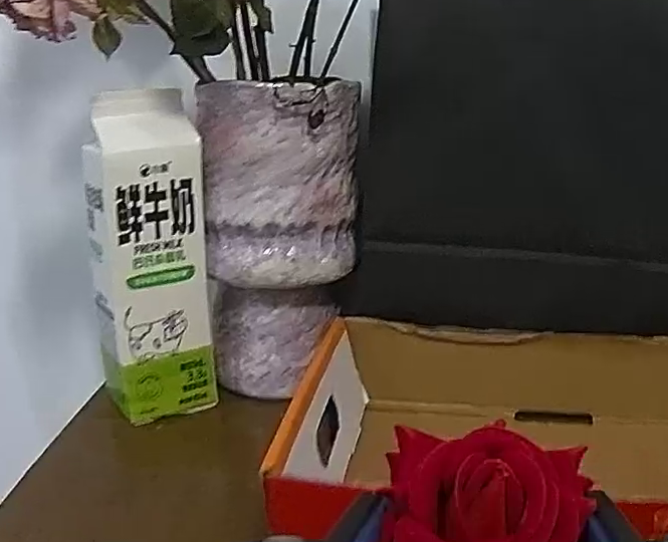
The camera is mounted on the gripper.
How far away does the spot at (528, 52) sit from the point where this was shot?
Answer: 49.1 centimetres
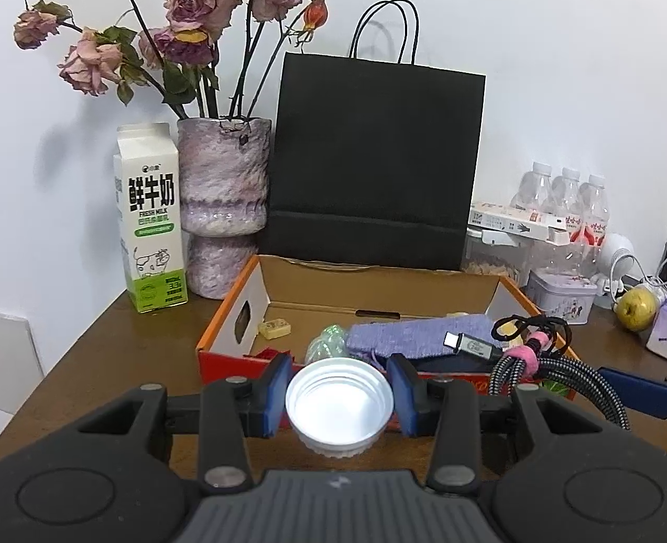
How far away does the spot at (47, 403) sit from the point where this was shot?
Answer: 27.9 centimetres
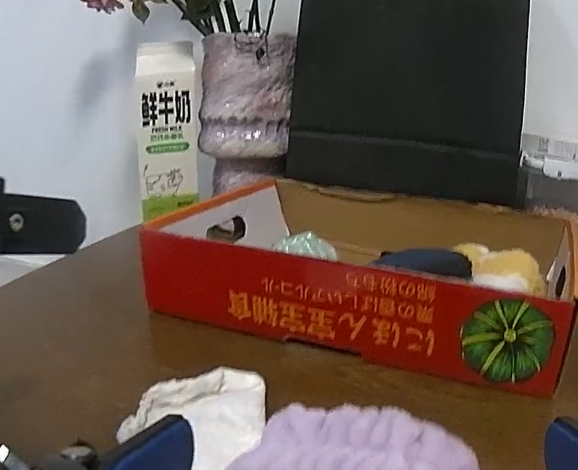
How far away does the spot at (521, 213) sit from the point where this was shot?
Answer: 48.7 centimetres
